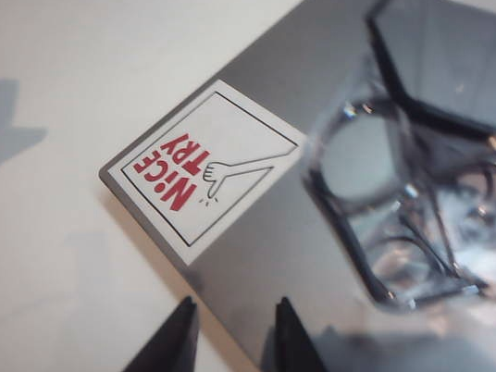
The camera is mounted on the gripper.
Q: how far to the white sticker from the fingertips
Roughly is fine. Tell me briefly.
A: The white sticker is located 148 mm from the end effector's fingertips.
